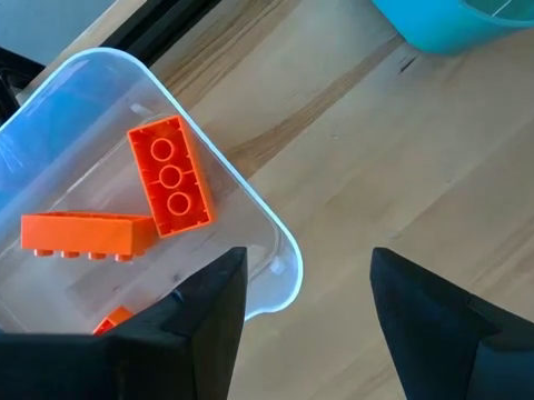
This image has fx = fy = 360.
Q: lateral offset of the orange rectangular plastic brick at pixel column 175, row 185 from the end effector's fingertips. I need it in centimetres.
7.2 cm left to line up with the orange rectangular plastic brick at pixel column 175, row 185.
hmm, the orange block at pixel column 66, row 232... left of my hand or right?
Should be left.
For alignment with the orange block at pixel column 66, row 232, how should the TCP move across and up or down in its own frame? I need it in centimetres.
The sideways and vertical offset from the gripper's axis to the orange block at pixel column 66, row 232 is 13.0 cm left and 2.7 cm down.
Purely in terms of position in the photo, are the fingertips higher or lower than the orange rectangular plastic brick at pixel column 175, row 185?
In the photo, the fingertips appear lower than the orange rectangular plastic brick at pixel column 175, row 185.
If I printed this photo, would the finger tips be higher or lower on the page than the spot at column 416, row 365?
In the photo, the finger tips appear higher than the spot at column 416, row 365.
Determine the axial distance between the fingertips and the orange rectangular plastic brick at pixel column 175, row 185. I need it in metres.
0.100 m forward.
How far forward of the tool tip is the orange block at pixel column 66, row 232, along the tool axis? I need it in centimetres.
About 8.3 cm.
